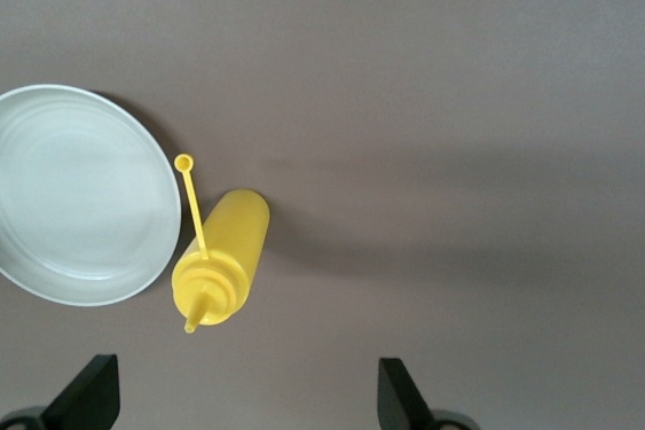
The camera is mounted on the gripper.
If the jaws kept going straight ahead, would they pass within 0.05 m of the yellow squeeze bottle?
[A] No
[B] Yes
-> [B]
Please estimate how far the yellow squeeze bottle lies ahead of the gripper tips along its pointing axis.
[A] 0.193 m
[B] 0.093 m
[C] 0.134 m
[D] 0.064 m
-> [B]
